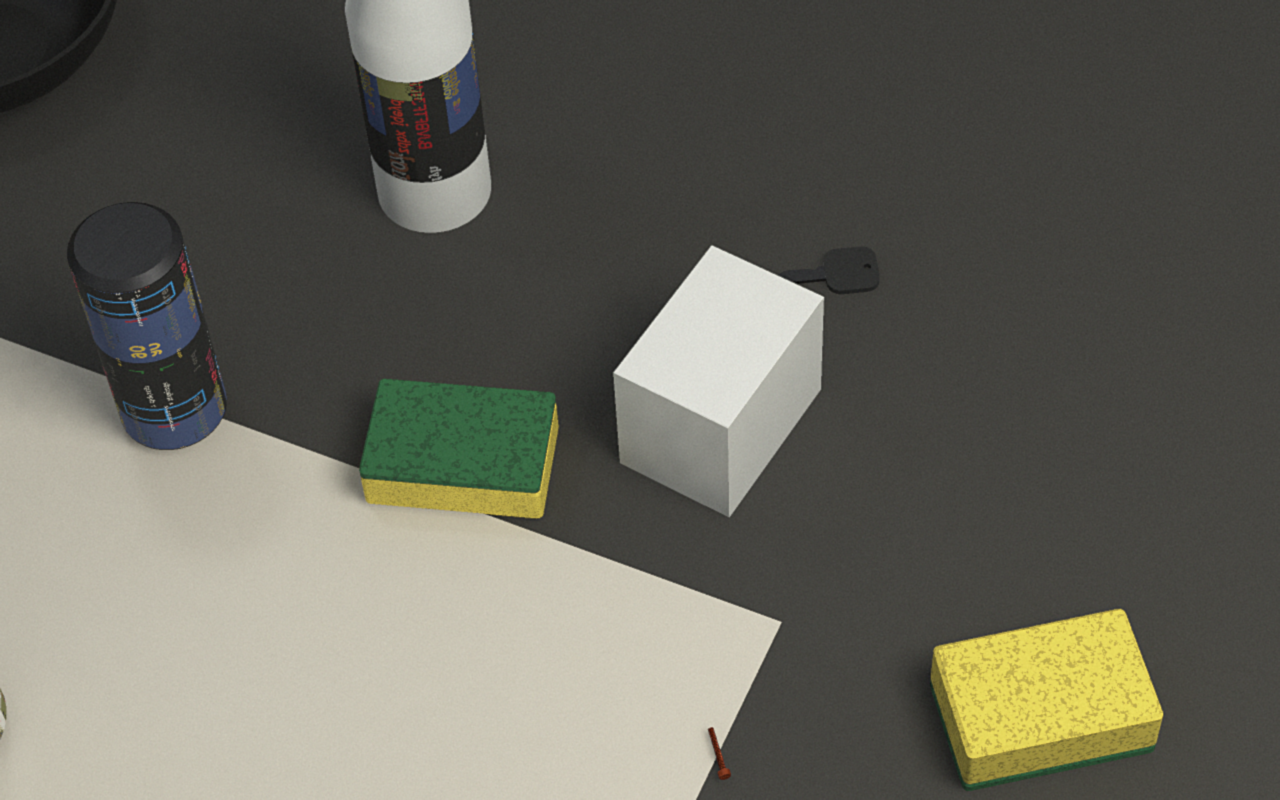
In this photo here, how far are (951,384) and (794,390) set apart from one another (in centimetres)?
8.8

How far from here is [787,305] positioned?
125.7cm

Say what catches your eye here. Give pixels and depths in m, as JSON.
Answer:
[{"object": "sponge", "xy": [1045, 699], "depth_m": 1.176}, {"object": "can", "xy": [148, 324], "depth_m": 1.227}]

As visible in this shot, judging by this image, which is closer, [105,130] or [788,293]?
[788,293]

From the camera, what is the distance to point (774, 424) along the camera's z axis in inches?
50.30

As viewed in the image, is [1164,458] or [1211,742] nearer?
[1211,742]

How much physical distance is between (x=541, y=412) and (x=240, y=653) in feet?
0.600

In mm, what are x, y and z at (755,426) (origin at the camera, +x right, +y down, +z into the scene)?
(54, 12, 1253)

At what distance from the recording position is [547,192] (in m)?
1.402

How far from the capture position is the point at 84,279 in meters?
1.209

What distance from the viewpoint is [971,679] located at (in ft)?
3.882

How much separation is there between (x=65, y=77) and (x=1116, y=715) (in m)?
0.649

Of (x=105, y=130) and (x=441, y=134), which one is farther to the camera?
(x=105, y=130)

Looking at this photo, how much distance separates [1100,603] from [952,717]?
10.9 centimetres

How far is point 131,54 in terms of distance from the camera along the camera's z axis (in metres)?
1.470

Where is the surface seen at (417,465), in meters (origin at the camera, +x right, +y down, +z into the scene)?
(-0.106, 0.031, 1.267)

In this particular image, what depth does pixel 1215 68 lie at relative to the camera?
143.6 cm

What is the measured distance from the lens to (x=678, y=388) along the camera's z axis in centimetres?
123.1
